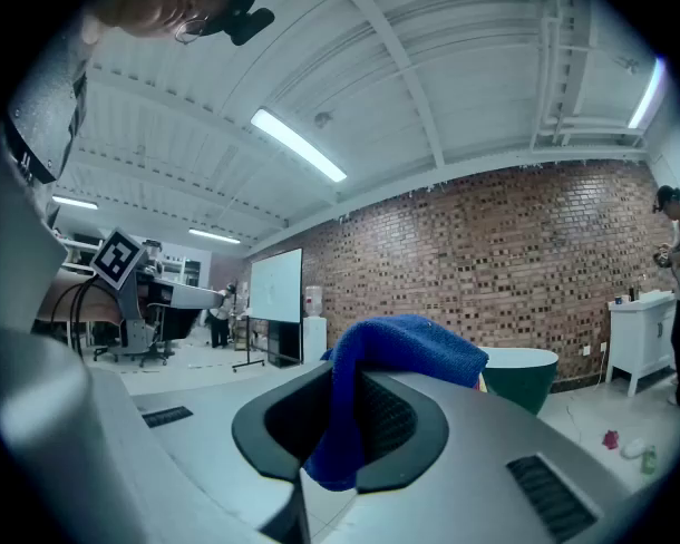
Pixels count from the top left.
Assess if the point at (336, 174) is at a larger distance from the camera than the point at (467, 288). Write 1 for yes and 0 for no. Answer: 1
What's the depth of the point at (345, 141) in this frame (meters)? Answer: 2.0 metres
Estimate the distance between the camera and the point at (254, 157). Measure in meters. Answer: 2.1 metres
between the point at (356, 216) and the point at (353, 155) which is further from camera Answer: the point at (356, 216)
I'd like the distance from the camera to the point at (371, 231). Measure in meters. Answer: 2.6 metres
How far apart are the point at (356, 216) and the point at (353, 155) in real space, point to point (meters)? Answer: 1.0 metres
